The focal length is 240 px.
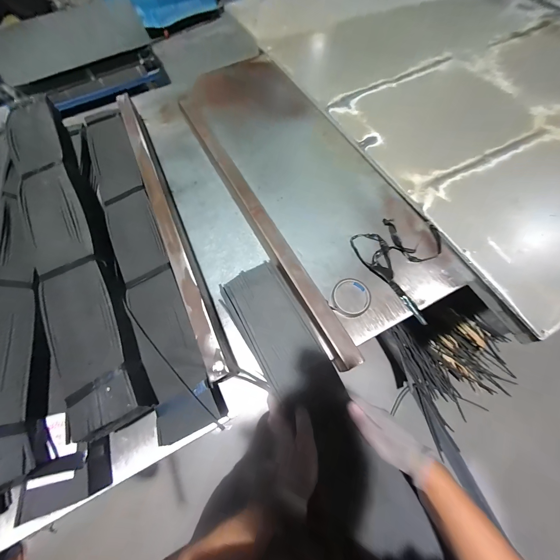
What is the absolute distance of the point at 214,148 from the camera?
2.101 feet

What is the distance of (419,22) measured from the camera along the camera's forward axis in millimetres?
1113

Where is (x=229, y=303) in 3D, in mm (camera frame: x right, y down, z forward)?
(-103, 49, 493)

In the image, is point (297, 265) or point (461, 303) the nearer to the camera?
point (297, 265)

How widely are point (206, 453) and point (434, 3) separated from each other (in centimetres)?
244.8

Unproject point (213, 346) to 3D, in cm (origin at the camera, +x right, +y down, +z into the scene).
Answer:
(-12.7, 12.9, 46.2)

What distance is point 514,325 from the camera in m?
0.56

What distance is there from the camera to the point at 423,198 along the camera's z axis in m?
0.67

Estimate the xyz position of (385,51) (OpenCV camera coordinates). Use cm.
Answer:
(49.4, -107.2, 112.3)

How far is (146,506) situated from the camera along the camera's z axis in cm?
111.5

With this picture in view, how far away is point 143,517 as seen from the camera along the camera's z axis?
1.10 m

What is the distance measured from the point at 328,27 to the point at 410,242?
1202 millimetres

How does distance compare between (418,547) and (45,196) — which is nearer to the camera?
(418,547)

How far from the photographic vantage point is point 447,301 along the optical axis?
1.21 metres

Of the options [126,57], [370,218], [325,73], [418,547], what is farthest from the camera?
[126,57]

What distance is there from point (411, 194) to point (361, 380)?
3.049ft

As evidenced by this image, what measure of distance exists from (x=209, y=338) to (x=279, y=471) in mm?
245

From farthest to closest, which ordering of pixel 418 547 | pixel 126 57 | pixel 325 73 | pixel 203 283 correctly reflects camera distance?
1. pixel 126 57
2. pixel 325 73
3. pixel 203 283
4. pixel 418 547

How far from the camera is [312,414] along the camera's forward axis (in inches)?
14.91

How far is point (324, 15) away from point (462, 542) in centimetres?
176.8

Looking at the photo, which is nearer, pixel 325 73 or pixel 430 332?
pixel 325 73

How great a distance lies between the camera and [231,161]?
0.62 meters

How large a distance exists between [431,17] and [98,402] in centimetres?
187.6
